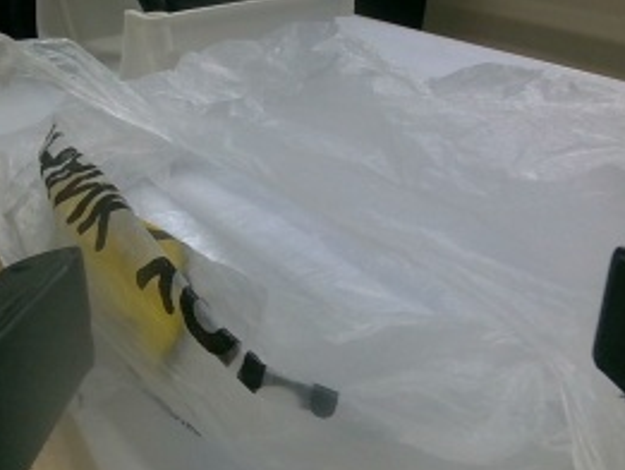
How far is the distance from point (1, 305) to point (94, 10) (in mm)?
603

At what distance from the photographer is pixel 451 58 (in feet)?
1.73

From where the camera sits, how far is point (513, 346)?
20.9 cm

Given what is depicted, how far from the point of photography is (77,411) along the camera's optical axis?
192 mm

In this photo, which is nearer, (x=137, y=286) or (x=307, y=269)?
(x=137, y=286)

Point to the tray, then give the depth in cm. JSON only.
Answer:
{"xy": [247, 8], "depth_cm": 38.4}

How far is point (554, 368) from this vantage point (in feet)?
0.66

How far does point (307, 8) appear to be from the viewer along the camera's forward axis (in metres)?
0.42

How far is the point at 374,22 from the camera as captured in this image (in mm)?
656

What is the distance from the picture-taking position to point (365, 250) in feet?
0.87

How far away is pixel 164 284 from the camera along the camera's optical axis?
0.15 m

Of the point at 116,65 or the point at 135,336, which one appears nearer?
the point at 135,336

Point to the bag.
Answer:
(386, 183)

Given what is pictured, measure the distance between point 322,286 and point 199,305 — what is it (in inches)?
4.07

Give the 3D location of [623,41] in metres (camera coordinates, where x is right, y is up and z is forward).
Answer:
(0.805, 0.500, 1.364)

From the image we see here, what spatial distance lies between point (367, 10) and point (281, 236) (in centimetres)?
131.6

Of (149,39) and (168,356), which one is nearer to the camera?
(168,356)

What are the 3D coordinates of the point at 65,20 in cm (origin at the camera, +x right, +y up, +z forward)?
(-27.0, 23.5, 55.5)

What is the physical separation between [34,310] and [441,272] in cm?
20.8
